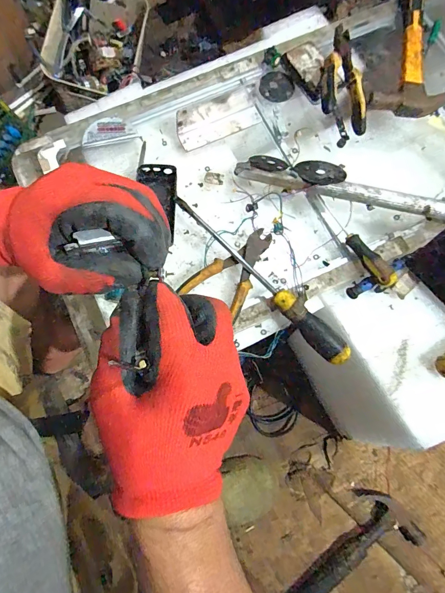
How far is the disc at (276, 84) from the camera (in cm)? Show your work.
Opposite edges: (258, 88), (295, 88)
Real span parallel to the image plane ≈ 6.0 cm
Span in pixels = 295 − 258 = 37 px
Focal length ≈ 330 px
Depth = focal length × real span / span in pixels = 330 × 6.0 / 37 = 53.5 cm
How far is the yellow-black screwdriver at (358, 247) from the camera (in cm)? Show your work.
Opposite edges: (317, 210), (393, 286)
Real span parallel to the image plane ≈ 15.3 cm
Span in pixels = √((393 − 317)² + (286 − 210)²) = 107 px
Depth = focal length × real span / span in pixels = 330 × 15.3 / 107 = 47.2 cm
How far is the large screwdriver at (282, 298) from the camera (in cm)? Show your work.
Opposite edges: (179, 197), (345, 362)
Real span parallel to the image plane ≈ 31.7 cm
Span in pixels = √((345 − 179)² + (362 − 197)²) = 234 px
Depth = focal length × real span / span in pixels = 330 × 31.7 / 234 = 44.7 cm
